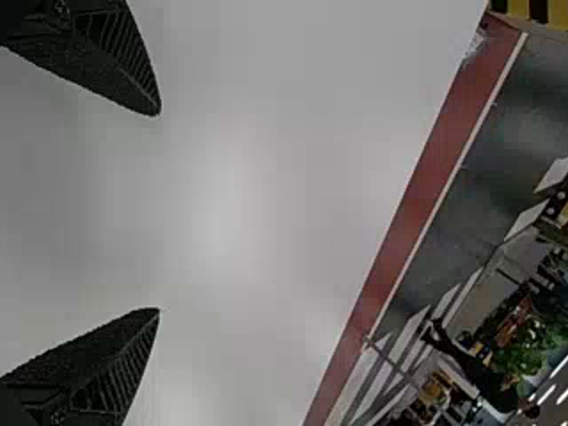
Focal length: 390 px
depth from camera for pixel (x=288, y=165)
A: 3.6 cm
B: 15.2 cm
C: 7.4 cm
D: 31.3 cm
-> D
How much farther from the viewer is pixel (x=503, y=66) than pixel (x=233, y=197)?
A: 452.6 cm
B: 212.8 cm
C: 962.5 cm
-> B
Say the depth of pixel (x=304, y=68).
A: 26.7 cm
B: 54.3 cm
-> A
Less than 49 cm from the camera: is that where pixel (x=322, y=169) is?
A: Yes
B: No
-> A
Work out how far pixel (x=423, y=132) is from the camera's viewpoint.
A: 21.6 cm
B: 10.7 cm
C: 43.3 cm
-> C
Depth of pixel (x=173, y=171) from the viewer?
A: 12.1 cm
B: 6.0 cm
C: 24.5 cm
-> C
